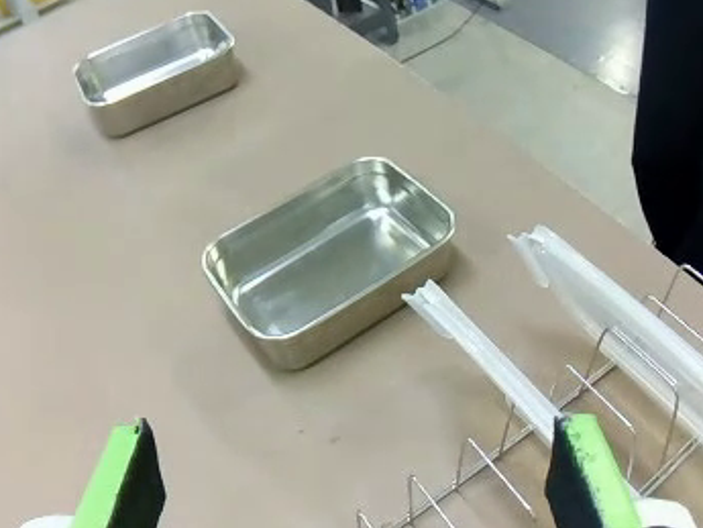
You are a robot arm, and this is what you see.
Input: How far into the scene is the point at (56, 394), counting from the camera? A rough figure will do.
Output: Approximately 57 cm.
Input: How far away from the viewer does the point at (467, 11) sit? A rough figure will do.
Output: About 260 cm from the camera.
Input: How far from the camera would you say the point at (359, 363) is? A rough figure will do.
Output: Its depth is about 56 cm.
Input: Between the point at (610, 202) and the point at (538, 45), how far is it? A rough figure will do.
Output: Just about 77 cm.
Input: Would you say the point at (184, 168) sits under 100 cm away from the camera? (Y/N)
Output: Y
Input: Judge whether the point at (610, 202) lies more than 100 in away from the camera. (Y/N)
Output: N
